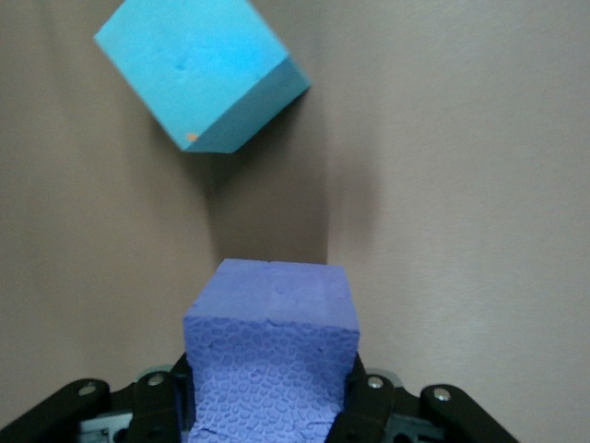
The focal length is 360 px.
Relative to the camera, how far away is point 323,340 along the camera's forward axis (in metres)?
0.12

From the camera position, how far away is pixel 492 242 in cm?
18.9

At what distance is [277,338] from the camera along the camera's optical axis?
0.381ft

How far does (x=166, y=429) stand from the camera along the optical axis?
0.09 metres

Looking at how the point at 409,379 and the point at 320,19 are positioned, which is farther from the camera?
the point at 409,379

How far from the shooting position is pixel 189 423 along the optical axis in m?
0.12

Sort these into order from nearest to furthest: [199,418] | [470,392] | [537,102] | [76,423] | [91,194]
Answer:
[76,423]
[199,418]
[537,102]
[470,392]
[91,194]

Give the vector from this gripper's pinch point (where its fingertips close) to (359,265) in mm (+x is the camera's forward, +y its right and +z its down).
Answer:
(41, 45, -39)

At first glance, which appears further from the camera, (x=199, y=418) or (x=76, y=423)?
(x=199, y=418)

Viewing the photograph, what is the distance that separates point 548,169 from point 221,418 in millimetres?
188

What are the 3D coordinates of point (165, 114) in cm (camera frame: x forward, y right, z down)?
(14.8, -5.5, -4.6)

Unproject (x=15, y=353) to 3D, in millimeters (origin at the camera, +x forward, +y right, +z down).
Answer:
(267, -213, 96)

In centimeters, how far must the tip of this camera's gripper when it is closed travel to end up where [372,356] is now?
7.6

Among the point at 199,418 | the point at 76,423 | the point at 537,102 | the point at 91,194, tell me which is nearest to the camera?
the point at 76,423

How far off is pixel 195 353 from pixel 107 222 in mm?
149

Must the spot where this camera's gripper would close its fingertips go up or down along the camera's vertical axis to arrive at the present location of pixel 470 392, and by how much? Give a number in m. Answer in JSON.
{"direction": "down", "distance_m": 0.035}

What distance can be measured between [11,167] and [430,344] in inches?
11.43

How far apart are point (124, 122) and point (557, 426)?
30.8cm

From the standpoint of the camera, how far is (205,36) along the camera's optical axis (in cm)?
13.8

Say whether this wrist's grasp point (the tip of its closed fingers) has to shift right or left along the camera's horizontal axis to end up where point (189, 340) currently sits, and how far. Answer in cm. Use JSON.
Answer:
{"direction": "left", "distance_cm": 2.6}

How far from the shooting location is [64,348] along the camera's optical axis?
257 millimetres

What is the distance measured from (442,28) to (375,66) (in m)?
0.04

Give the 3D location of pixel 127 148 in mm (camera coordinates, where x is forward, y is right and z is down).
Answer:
(218, -104, -47)

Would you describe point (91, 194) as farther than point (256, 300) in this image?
Yes

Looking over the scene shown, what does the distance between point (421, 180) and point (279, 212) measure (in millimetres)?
80

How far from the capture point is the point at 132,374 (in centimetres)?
24.9

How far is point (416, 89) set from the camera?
0.596 feet
